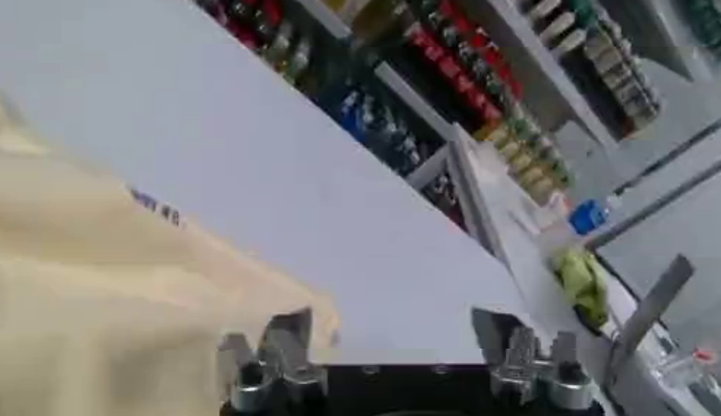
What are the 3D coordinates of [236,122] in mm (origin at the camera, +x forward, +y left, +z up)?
(443, 114, 79)

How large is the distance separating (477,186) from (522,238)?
158 mm

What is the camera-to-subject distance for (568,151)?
188.7 centimetres

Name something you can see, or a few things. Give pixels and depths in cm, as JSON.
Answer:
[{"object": "T-shirt", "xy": [31, 308], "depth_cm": 21.2}]

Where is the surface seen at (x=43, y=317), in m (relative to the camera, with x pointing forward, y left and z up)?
(0.214, 0.140, -0.048)

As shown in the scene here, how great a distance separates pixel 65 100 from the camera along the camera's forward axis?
0.992 ft

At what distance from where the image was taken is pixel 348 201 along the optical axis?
52.1cm

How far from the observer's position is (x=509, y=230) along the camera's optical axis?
3.382ft

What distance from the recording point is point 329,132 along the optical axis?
1.955 ft

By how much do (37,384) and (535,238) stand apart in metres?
1.127

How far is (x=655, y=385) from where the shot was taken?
119.1 cm

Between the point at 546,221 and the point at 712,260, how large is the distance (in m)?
2.542

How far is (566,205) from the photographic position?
1285mm

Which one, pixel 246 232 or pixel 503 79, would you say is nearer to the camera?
pixel 246 232

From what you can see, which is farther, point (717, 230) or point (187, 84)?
point (717, 230)

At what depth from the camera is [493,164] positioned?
1.240 m

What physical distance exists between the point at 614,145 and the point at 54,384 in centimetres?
180.0

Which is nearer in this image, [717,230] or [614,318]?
[614,318]
